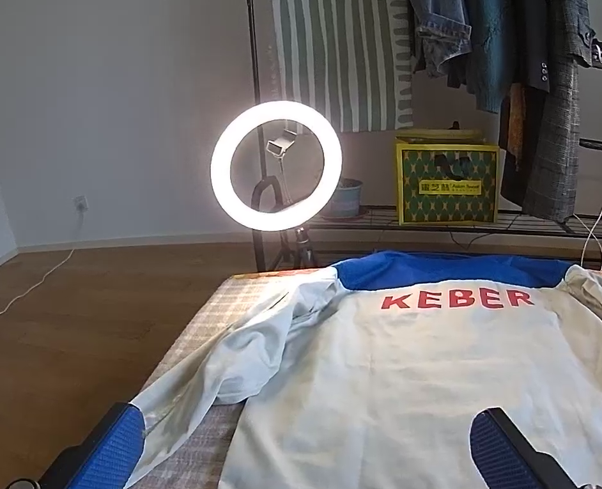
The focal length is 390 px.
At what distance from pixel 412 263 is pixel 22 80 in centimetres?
242.5

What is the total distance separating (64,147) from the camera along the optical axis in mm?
1896

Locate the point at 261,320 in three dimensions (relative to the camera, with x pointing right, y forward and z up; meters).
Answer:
(-0.051, 0.497, -0.097)

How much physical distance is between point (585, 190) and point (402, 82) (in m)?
1.001

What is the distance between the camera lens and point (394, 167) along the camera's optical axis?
1.203m

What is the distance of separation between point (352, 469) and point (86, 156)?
6.881 ft

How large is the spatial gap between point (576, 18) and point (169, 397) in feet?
4.113

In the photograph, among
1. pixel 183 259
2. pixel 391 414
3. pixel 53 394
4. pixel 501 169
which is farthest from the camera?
pixel 183 259

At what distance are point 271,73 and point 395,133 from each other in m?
0.459

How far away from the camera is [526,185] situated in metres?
1.113

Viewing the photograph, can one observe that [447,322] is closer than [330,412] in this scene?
No

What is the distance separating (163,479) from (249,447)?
108 mm

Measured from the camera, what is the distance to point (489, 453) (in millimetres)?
93

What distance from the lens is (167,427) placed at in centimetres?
43.0

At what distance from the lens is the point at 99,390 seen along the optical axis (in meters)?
0.986

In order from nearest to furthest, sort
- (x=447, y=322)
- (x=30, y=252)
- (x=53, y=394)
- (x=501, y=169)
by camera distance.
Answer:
(x=447, y=322), (x=53, y=394), (x=501, y=169), (x=30, y=252)

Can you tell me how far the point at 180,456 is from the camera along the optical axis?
1.269ft

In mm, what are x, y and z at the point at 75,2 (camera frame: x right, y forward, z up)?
(-1201, 1569, 1368)

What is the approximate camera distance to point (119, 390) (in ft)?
3.200

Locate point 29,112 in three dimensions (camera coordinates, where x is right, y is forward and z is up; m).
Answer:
(-1.617, 1.865, 0.859)

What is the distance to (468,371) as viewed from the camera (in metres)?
0.433

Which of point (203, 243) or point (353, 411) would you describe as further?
point (203, 243)

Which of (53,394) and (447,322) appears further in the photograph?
(53,394)
